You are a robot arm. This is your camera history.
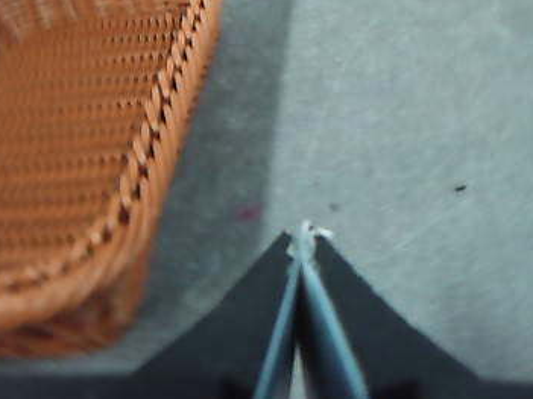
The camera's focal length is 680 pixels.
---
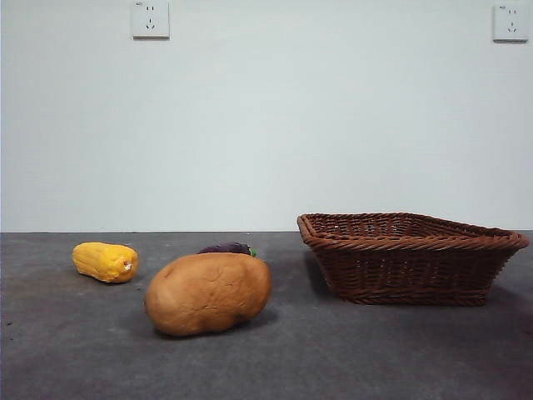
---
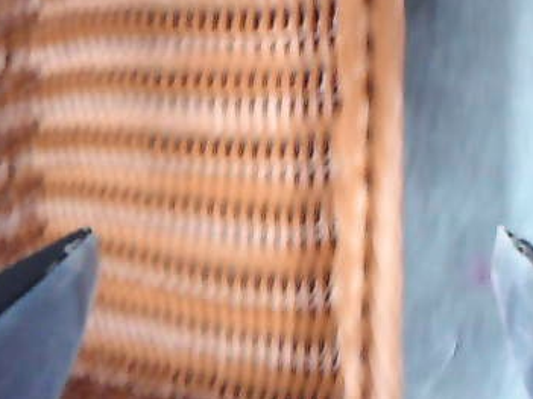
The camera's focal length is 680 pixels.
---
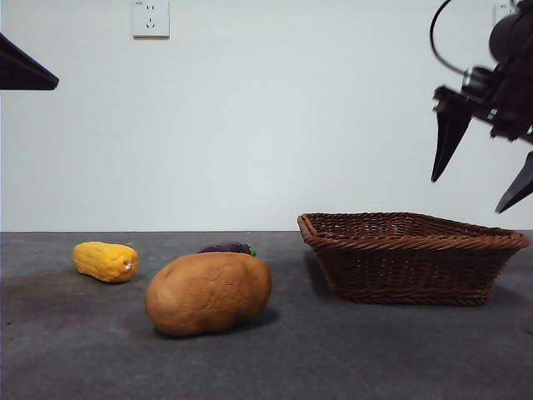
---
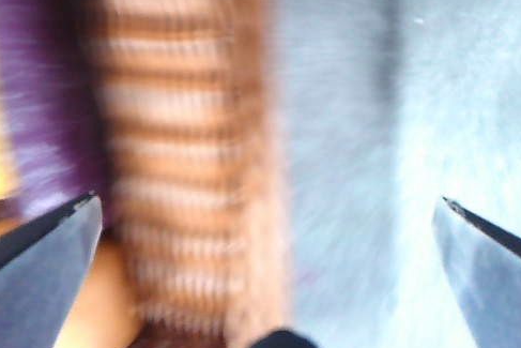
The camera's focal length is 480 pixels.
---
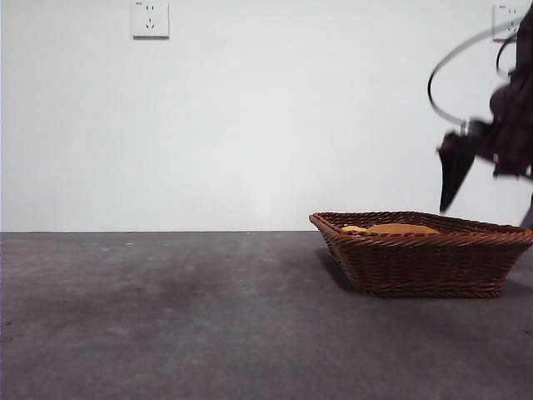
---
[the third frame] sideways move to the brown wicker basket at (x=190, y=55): left 1.6 inches
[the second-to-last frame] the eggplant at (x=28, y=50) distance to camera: 6.1 inches
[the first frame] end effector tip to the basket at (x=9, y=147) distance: 9.9 inches
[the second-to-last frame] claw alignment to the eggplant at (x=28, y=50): left 3.1 inches; up 1.4 inches
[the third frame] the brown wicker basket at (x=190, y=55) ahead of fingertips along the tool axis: 4.5 inches
